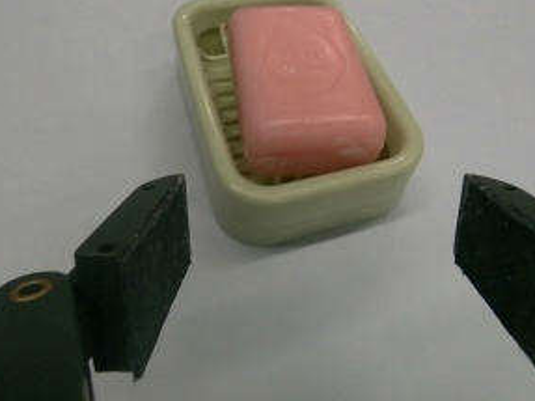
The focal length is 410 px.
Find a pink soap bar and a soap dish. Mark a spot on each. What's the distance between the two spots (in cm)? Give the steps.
Pink soap bar: pixel (310, 116), depth: about 14.4 cm
Soap dish: pixel (274, 209), depth: about 14.4 cm
Difference across the image: about 3.5 cm
Depth difference = 14.4 - 14.4 = 0.0 cm
Straight-line distance = sqrt(difference across the image^2 + depth difference^2) = sqrt(3.5^2 + 0.0^2) = 3.5 cm
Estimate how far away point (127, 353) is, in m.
0.068
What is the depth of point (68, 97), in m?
0.200
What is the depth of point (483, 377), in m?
0.143
